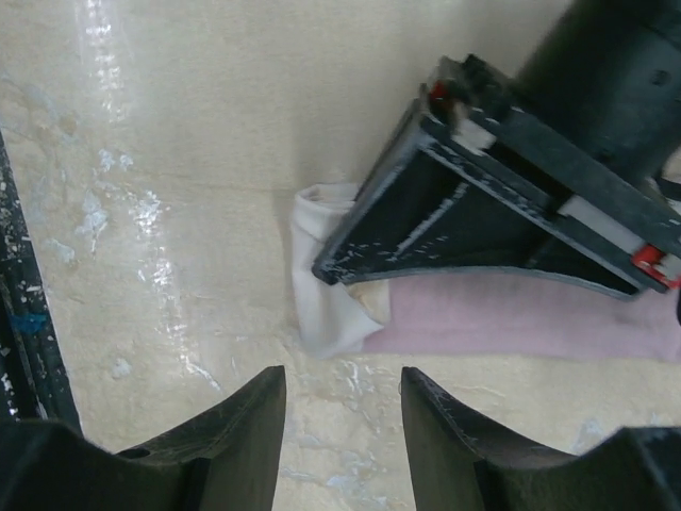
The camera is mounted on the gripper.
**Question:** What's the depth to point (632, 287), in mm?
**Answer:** 161 mm

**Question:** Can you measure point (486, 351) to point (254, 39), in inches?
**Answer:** 7.1 in

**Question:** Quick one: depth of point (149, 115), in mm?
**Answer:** 199 mm

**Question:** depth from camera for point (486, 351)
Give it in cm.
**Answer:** 23.0 cm

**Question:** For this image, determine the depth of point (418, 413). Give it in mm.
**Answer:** 105 mm

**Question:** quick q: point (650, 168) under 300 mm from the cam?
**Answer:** yes

